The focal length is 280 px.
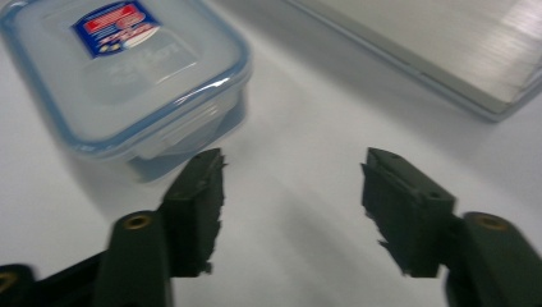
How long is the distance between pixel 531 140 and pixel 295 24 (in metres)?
0.171

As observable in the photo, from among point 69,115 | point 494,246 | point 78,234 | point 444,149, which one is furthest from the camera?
point 444,149

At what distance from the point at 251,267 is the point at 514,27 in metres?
0.236

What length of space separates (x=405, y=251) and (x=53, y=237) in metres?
0.162

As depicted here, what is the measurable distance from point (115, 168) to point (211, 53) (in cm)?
8.6

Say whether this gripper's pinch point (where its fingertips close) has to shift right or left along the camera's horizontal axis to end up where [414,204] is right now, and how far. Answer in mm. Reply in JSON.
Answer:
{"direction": "right", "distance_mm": 27}

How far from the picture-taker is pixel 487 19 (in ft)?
0.645

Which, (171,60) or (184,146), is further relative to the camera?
(184,146)

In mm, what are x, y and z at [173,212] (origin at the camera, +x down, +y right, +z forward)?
(15, -24, 68)

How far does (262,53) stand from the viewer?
0.661 ft

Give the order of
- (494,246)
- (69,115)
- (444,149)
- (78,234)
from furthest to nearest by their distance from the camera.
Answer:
(444,149) → (78,234) → (69,115) → (494,246)

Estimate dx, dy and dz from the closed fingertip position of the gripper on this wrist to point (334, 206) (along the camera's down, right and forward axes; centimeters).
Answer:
(2.2, 2.5, 3.5)

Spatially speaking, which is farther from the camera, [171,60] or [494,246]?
[171,60]

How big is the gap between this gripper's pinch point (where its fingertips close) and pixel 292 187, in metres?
0.042

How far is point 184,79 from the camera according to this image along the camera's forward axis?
12.6 cm

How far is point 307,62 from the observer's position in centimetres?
19.7

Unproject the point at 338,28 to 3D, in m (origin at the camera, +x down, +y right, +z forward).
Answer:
(-0.093, 0.051, 0.208)

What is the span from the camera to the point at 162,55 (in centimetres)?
13.1

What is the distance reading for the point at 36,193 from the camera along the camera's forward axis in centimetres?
15.1

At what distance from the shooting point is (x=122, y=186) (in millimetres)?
153

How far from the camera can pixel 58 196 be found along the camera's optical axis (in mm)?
151

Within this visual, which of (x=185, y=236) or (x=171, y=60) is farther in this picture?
(x=171, y=60)

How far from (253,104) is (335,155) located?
0.061 metres

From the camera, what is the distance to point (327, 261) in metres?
0.134

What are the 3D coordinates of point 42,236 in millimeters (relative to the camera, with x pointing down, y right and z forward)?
(42, -116, 141)

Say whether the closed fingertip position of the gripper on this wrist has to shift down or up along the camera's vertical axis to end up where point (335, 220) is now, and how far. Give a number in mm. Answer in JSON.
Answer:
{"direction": "down", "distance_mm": 28}
